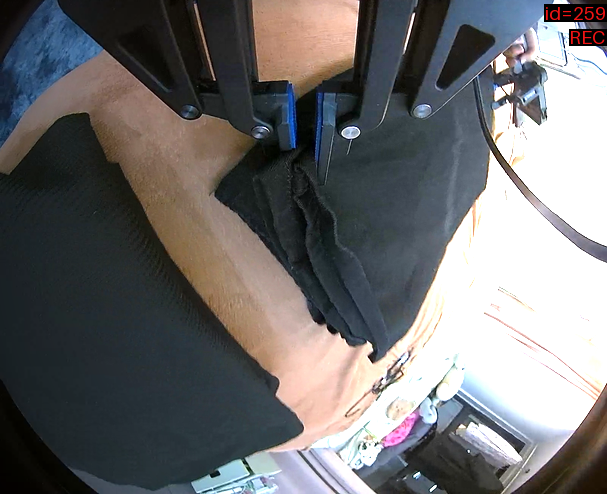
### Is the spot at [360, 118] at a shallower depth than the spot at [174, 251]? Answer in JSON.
{"answer": true}

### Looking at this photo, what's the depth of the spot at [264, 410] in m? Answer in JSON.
{"answer_m": 0.160}

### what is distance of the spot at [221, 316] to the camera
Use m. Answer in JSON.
{"answer_m": 0.154}

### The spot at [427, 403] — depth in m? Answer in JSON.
{"answer_m": 1.129}

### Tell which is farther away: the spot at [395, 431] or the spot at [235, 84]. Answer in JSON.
{"answer": "spot at [395, 431]"}

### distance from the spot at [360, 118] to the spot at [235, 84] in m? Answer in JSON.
{"answer_m": 0.039}

